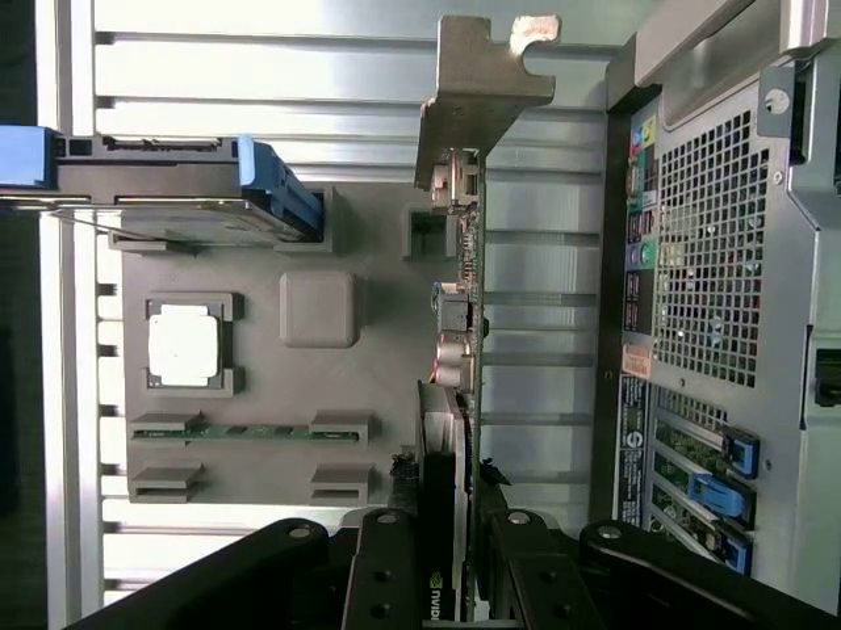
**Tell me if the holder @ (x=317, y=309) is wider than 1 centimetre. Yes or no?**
Yes.

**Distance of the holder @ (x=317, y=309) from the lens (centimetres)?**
19.2 centimetres.

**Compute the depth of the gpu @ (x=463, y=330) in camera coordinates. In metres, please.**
0.144 metres.

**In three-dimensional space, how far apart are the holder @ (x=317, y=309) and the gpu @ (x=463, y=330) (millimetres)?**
70 millimetres.

